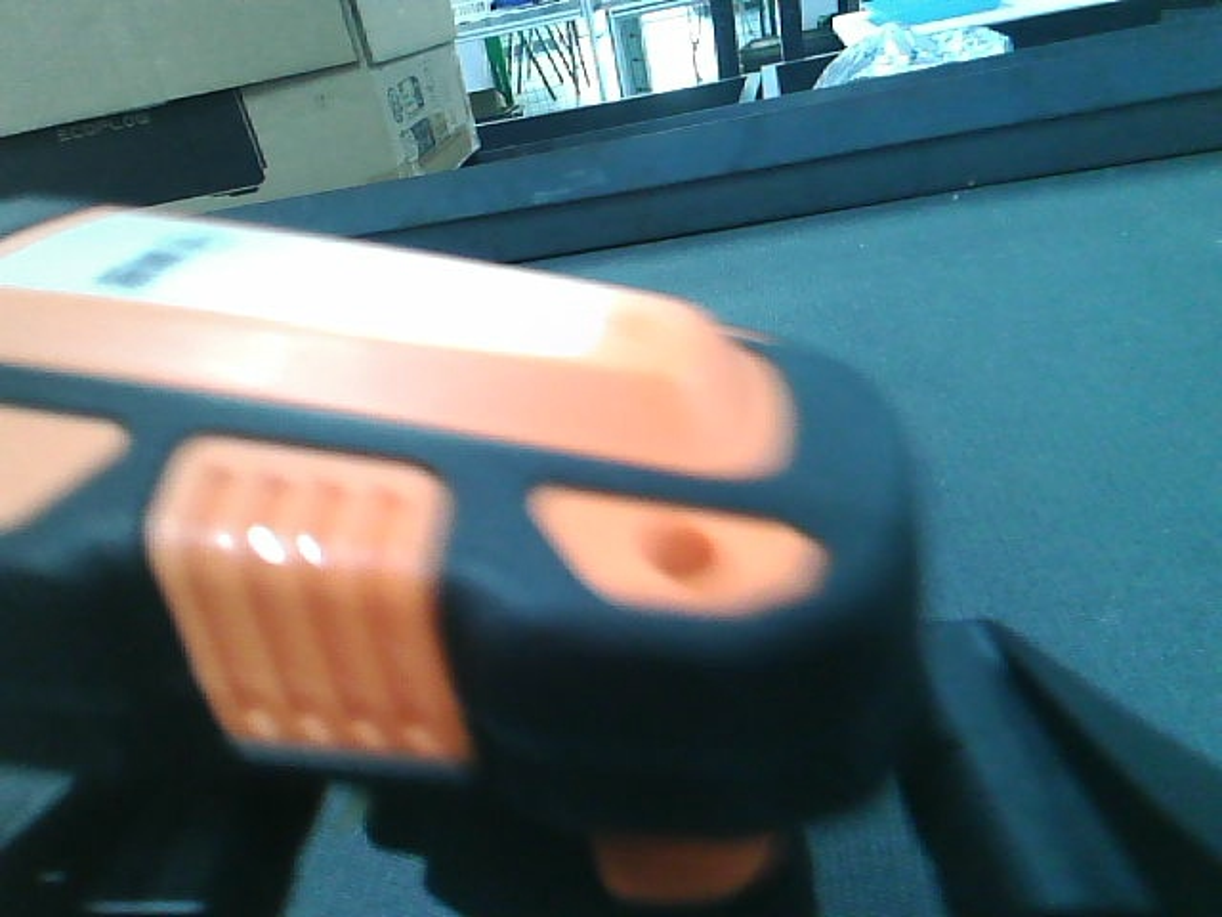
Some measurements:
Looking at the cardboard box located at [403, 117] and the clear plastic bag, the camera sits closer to the cardboard box.
